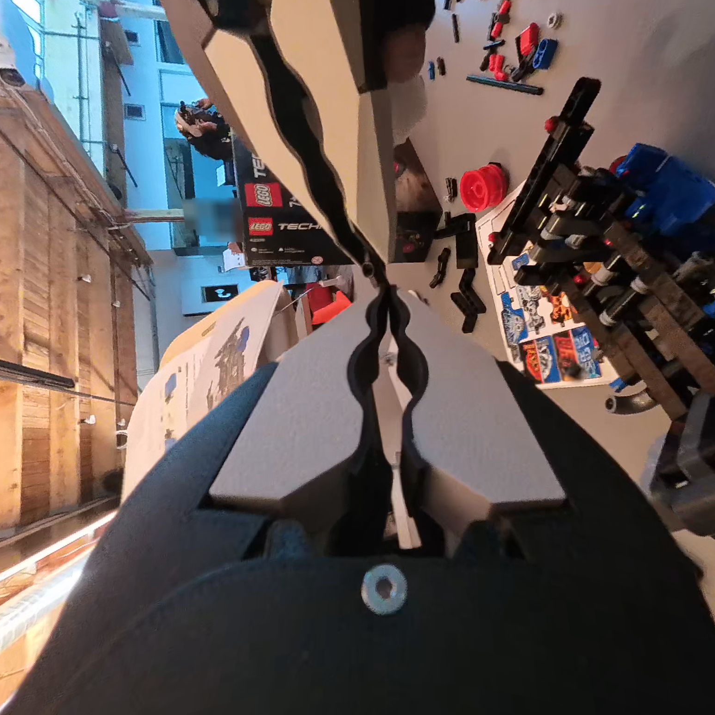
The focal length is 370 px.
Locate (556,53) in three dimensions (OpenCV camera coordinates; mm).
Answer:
(122, -185, 201)

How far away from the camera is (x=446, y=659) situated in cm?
4.5

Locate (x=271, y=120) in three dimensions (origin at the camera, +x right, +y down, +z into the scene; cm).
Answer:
(-3.1, -9.1, 13.8)

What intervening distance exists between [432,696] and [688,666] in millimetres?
32

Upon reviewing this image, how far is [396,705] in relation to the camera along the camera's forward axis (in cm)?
4.3

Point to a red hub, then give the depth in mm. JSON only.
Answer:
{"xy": [483, 188], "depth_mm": 267}

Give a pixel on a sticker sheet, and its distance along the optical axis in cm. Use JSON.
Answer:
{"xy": [546, 332], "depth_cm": 24.7}

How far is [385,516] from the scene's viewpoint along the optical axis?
1.972ft

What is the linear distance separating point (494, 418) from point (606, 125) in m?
0.202

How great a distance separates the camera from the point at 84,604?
0.189 ft

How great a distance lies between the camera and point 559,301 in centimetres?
23.2

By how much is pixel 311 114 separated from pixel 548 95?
16.8cm

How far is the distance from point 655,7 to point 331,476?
0.801 feet

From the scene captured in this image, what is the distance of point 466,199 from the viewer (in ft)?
0.919

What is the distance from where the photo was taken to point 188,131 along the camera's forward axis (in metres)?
2.671

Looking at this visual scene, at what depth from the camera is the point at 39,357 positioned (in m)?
4.926
